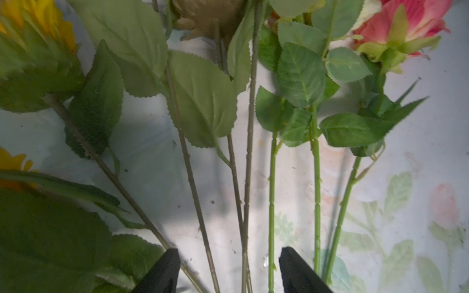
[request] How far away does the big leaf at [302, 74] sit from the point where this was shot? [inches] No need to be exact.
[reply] 6 in
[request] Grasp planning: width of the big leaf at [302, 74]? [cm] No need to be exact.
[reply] 4 cm
